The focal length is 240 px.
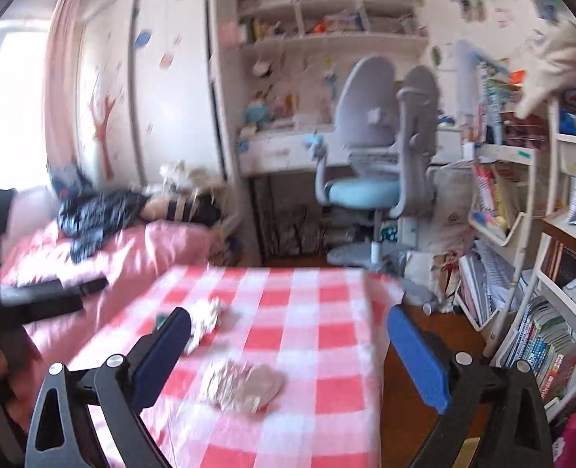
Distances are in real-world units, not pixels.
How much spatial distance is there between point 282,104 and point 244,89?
273mm

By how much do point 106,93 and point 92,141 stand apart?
0.37 m

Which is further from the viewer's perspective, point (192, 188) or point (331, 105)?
point (331, 105)

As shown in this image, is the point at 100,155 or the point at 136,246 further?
the point at 100,155

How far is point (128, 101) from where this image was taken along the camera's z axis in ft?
3.71

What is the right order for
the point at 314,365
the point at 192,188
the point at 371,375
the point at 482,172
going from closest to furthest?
the point at 371,375
the point at 314,365
the point at 482,172
the point at 192,188

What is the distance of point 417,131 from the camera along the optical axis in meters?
0.58

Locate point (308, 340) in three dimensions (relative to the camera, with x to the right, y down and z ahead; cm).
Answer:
(3.1, 15.9, 33.9)

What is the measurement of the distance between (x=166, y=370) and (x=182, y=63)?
1518mm

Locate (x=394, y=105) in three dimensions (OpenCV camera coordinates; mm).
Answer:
(321, -391, 611)

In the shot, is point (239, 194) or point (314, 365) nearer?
point (314, 365)

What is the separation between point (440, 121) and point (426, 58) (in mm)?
577

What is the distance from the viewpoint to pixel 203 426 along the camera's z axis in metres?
0.20

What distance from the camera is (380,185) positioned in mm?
705

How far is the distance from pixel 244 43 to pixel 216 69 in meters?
0.27

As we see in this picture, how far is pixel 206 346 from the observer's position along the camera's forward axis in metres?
0.34

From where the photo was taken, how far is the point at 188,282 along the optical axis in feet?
1.77

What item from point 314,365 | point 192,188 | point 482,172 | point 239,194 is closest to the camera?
point 314,365

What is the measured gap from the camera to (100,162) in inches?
51.09

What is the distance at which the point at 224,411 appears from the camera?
8.96 inches

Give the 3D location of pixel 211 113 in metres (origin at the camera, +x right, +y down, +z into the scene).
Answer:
(-0.401, -0.643, 1.136)

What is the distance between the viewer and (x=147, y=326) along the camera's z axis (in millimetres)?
390

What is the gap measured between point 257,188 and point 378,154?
90.0 cm
